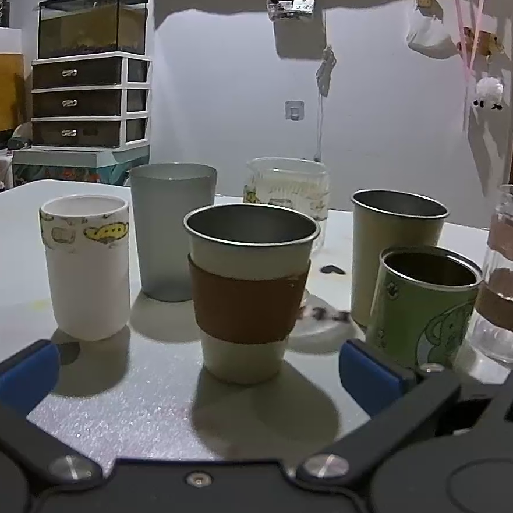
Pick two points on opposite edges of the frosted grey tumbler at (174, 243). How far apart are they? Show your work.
Physical size ≈ 12.9 cm
Opposite edges: (173, 164), (176, 301)
Apparent size = √((176 - 173)² + (301 - 164)²) = 137 px
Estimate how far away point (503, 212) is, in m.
0.276
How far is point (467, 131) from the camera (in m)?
1.060
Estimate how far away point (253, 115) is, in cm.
128.0
